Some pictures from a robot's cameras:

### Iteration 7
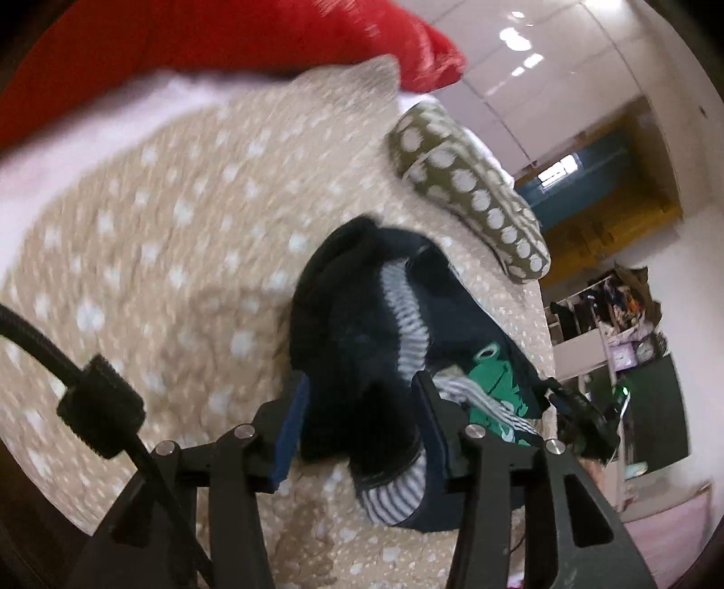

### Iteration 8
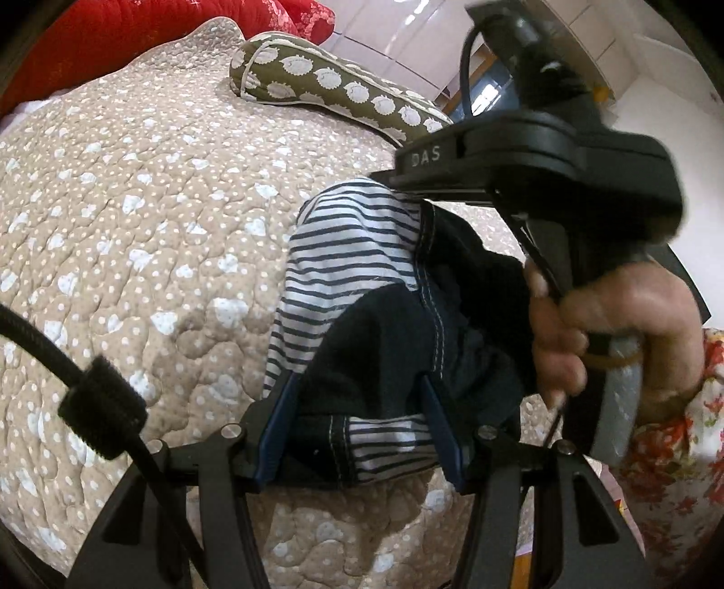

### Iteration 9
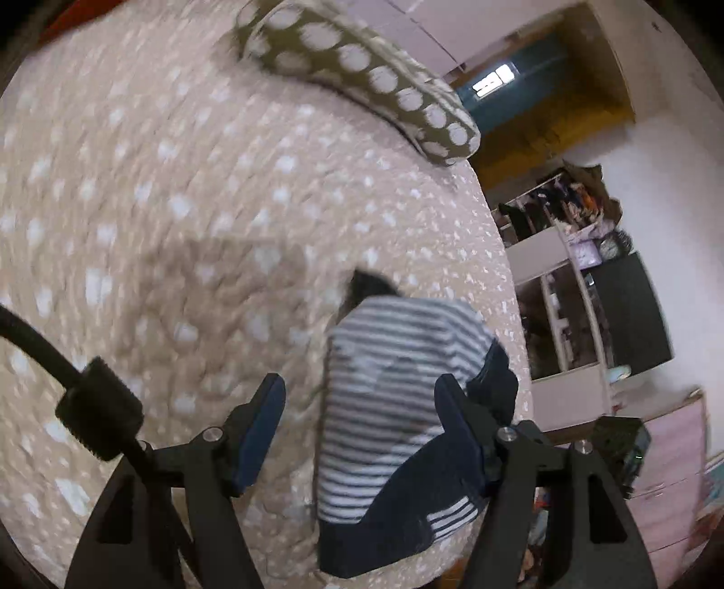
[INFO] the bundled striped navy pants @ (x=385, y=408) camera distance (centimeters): 13
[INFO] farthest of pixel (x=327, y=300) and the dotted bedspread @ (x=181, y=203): pixel (x=327, y=300)
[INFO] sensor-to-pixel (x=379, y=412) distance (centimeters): 13
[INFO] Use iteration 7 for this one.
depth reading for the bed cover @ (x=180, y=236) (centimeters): 15
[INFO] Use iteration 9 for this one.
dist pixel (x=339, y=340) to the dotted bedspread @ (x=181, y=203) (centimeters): 12
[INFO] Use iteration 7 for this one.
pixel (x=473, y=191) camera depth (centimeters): 37
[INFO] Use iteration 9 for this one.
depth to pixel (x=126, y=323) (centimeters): 9
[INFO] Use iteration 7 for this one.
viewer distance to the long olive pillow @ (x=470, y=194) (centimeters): 38
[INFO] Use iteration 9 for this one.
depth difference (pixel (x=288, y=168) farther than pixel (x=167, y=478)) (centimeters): 14
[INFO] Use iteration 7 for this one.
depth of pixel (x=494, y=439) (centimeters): 7
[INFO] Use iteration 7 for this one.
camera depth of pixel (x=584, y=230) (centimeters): 221
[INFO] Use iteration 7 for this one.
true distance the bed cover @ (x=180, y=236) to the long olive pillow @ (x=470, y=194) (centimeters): 38
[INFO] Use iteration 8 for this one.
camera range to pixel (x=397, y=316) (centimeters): 11
